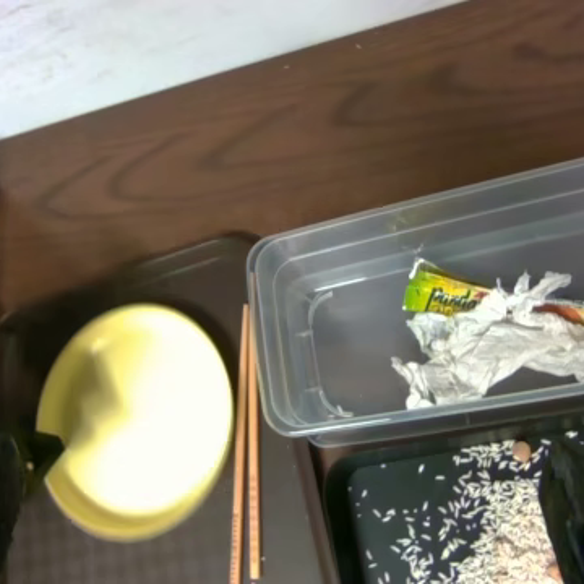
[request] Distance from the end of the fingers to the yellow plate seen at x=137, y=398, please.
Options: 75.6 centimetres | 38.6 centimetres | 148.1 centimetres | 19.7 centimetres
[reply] 38.6 centimetres
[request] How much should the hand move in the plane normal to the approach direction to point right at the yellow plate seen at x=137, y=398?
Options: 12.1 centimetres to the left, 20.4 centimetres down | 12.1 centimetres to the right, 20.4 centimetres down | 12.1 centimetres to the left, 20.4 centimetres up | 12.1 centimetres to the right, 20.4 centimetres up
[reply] 12.1 centimetres to the left, 20.4 centimetres down
